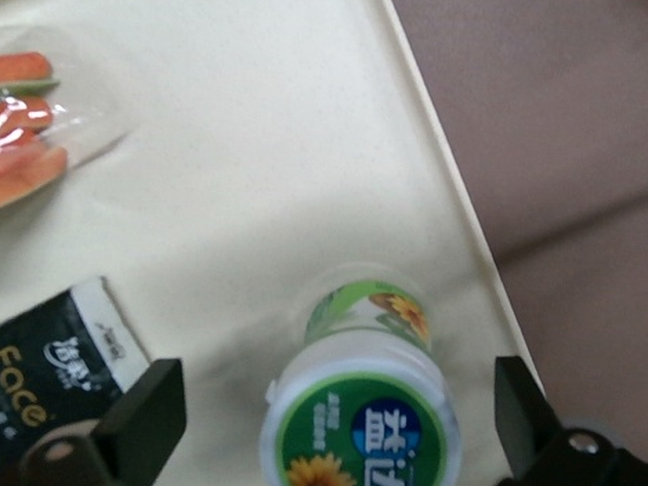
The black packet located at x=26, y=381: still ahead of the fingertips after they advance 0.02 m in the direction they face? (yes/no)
Yes

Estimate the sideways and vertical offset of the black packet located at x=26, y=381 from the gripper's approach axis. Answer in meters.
0.122 m left, 0.027 m down

